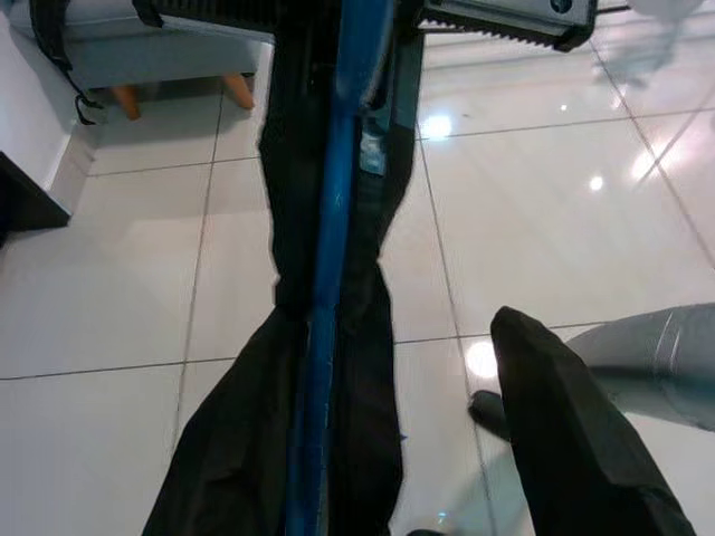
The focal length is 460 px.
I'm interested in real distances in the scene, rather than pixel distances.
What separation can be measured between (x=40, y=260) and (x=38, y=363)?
0.850 ft

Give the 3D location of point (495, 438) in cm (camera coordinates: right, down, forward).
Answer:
(23.3, 29.4, 76.0)

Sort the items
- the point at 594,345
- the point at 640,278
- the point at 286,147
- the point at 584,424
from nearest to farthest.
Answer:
the point at 584,424 → the point at 286,147 → the point at 594,345 → the point at 640,278

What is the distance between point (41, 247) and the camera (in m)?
1.042

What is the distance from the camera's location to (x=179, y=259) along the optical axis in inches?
39.33

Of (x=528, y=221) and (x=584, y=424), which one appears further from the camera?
(x=528, y=221)

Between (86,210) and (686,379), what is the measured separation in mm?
1202

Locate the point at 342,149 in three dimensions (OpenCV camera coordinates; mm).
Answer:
(-3, -24, 93)

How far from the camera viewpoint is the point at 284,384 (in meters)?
0.081

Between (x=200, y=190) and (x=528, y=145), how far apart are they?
82.5cm

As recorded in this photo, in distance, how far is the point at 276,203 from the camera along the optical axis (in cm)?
9.8

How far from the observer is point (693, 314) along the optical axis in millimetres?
330

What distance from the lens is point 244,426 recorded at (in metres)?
0.069

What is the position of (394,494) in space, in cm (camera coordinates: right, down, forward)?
(0.8, 5.0, 9.8)

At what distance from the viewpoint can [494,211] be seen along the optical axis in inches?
40.23

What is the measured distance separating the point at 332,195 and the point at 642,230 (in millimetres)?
1047

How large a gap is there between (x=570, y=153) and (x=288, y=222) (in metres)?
1.169

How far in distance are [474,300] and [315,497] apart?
829 mm

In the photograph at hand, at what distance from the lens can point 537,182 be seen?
3.482ft

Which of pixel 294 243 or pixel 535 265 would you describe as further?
pixel 535 265

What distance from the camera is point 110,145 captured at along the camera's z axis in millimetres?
1232

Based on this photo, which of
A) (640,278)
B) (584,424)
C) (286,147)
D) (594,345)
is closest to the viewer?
(584,424)

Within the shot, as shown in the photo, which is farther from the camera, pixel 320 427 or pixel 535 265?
pixel 535 265
